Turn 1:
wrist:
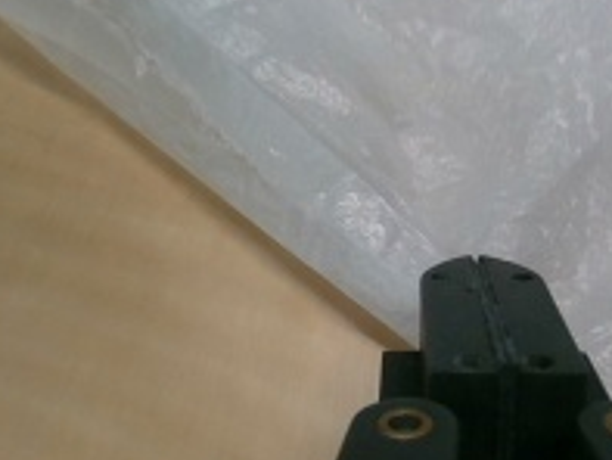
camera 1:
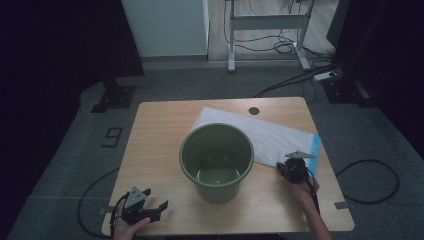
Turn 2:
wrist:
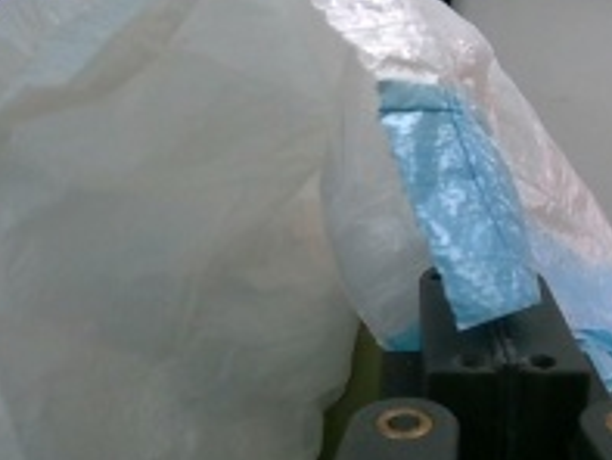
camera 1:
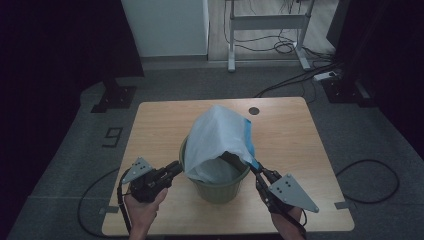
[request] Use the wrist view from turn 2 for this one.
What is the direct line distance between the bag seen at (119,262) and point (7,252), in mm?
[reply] approx. 26 millimeters
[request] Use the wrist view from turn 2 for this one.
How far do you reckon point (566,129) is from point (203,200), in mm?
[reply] approx. 1798 millimeters
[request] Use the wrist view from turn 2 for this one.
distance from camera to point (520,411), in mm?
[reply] approx. 76 millimeters
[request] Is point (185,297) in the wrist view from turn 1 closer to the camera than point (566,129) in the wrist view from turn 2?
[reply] yes
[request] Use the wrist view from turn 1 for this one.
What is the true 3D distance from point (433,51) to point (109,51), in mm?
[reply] approx. 67 millimeters
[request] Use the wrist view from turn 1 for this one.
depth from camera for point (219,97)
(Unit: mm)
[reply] approx. 135 millimeters
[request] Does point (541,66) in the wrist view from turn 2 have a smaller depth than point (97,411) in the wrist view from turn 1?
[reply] no
